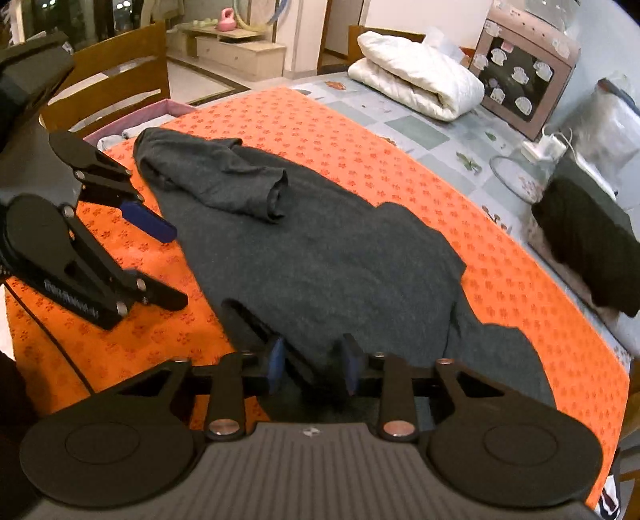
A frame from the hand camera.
**Which lies at a shorter distance from the camera: the folded white quilt at (420, 76) or the surface at (145, 277)?**
surface at (145, 277)

**The surface at (522, 127): more than 1000 millimetres from the lens or not?**
nope

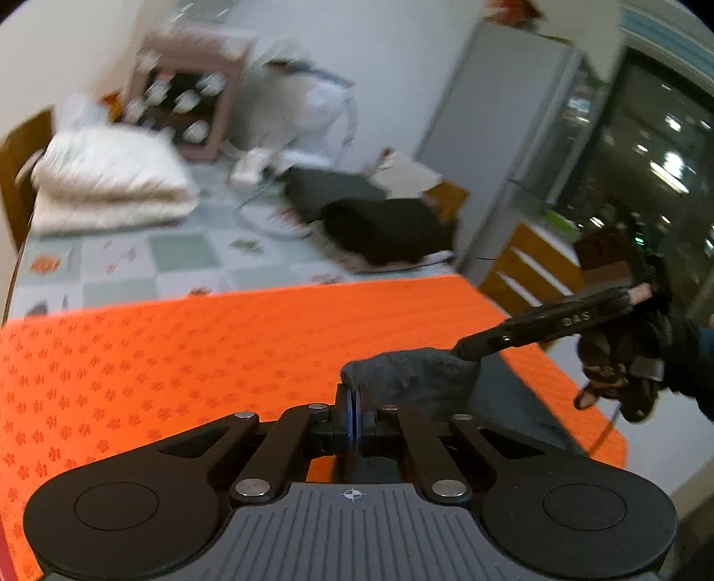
**Which lies at a shorter distance from the camera: the orange flower-patterned mat at (178, 349) or the checked sheet at (178, 254)?**
orange flower-patterned mat

**The surface at (72, 373): more than 400 millimetres from the lens or not?**
nope

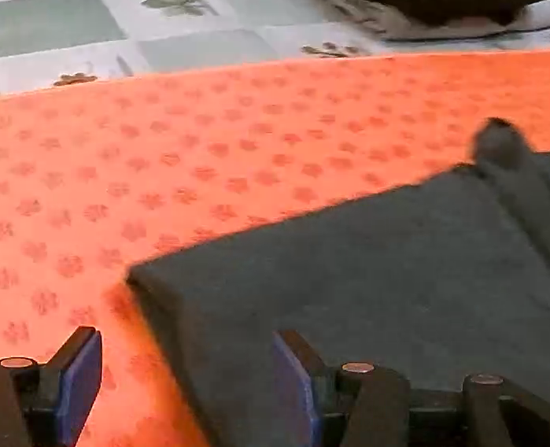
**Which lies at a shorter distance from the camera: the dark green garment at (473, 304) or the surface at (339, 164)?**
dark green garment at (473, 304)

**The surface at (456, 222): more than 200 millimetres from the lens or not?**
yep

